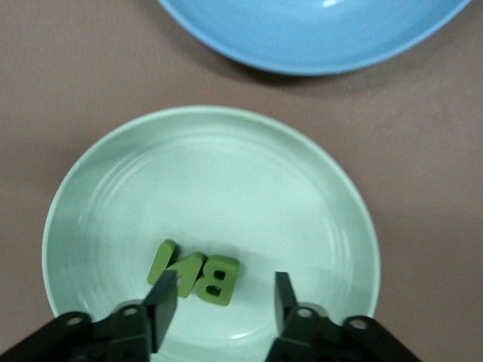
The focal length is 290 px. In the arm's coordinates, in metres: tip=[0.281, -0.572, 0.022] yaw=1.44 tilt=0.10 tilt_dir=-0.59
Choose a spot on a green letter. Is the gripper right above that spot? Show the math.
Green letter: pixel (215, 286)
Where the gripper would land: (227, 283)
Gap right in the picture ≈ -0.008 m
Gap up in the picture ≈ -0.005 m
Picture right, in the arm's axes = (cos(yaw), sin(yaw)) = (cos(1.44), sin(1.44)) = (0.130, 0.991)
Picture up, in the arm's axes = (-sin(yaw), cos(yaw)) = (-0.991, 0.130)
Move = gap right · picture right + gap up · picture up = -0.008 · (0.130, 0.991) + (-0.005) · (-0.991, 0.130) = (0.004, -0.009) m
Goal = tip + move = (0.281, -0.572) + (0.004, -0.009) = (0.285, -0.581) m
Distance to move = √(0.004² + (-0.009)²) = 0.010 m
Lined up (within 0.02 m)? 0.010 < 0.02, so yes
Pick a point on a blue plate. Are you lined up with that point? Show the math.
Blue plate: pixel (287, 37)
Where the gripper would land: (227, 283)
Gap right in the picture ≈ 0.036 m
Gap up in the picture ≈ 0.141 m
Picture right, in the arm's axes = (cos(yaw), sin(yaw)) = (cos(1.44), sin(1.44)) = (0.130, 0.991)
Picture up, in the arm's axes = (-sin(yaw), cos(yaw)) = (-0.991, 0.130)
Move = gap right · picture right + gap up · picture up = 0.036 · (0.130, 0.991) + 0.141 · (-0.991, 0.130) = (-0.135, 0.054) m
Goal = tip + move = (0.281, -0.572) + (-0.135, 0.054) = (0.146, -0.518) m
Distance to move = √((-0.135)² + 0.054²) = 0.145 m
Lined up (within 0.02 m)? 0.145 ≥ 0.02, so no
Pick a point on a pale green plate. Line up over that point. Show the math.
Pale green plate: pixel (219, 180)
Where the gripper would land: (227, 283)
Gap right in the picture ≈ -0.004 m
Gap up in the picture ≈ 0.061 m
Picture right, in the arm's axes = (cos(yaw), sin(yaw)) = (cos(1.44), sin(1.44)) = (0.130, 0.991)
Picture up, in the arm's axes = (-sin(yaw), cos(yaw)) = (-0.991, 0.130)
Move = gap right · picture right + gap up · picture up = -0.004 · (0.130, 0.991) + 0.061 · (-0.991, 0.130) = (-0.061, 0.004) m
Goal = tip + move = (0.281, -0.572) + (-0.061, 0.004) = (0.220, -0.568) m
Distance to move = √((-0.061)² + 0.004²) = 0.061 m
Lined up before moving (within 0.02 m)? 0.061 ≥ 0.02, so no
